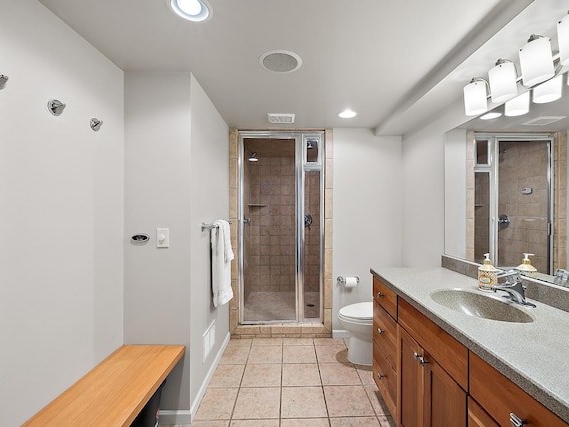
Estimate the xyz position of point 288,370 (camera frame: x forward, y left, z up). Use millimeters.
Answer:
(2497, -38, -1335)

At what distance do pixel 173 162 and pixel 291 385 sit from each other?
1.86 metres

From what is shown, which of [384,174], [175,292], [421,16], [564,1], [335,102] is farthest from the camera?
[384,174]

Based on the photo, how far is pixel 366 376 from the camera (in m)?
2.38

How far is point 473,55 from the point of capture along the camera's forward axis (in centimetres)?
144

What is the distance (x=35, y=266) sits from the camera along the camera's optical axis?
4.31 feet

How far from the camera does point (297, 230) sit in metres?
3.30

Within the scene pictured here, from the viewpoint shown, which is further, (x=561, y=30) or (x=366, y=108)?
(x=366, y=108)

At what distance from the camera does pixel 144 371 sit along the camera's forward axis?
5.34 ft

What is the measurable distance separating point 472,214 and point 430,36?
3.86ft

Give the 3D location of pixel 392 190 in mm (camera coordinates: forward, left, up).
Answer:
(3102, -1164, 248)

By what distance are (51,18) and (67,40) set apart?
0.10 meters

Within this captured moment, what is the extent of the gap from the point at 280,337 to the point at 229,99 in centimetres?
243

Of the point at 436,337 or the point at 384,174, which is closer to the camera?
the point at 436,337

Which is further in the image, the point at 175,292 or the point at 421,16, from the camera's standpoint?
the point at 175,292

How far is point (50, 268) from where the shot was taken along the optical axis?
1.39 meters

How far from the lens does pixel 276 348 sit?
2.93 metres

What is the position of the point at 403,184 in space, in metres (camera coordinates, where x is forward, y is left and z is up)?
(3.06, -1.27, 0.31)

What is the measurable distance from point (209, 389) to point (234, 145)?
226 cm

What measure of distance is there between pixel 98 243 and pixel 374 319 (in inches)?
73.9

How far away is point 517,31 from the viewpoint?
1243mm

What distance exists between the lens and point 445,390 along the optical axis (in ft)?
3.85

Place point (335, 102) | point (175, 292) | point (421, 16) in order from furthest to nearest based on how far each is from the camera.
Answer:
point (335, 102) > point (175, 292) > point (421, 16)
